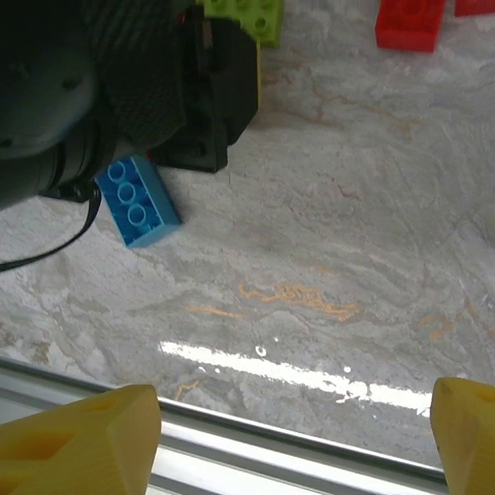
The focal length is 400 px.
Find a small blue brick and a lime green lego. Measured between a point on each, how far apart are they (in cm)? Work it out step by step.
Small blue brick: at (136, 196), depth ≈ 25.2 cm
Lime green lego: at (260, 15), depth ≈ 24.0 cm
Offset in the image plane ≈ 13.3 cm
Depth offset = 25.2 − 24.0 = 1.2 cm
Straight-line distance = √(offset in the image plane² + depth offset²) = √(13.3² + 1.2²) = 13.4 cm
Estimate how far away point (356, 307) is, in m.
0.237
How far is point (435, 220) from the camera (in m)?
0.225
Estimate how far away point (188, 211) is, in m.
0.267
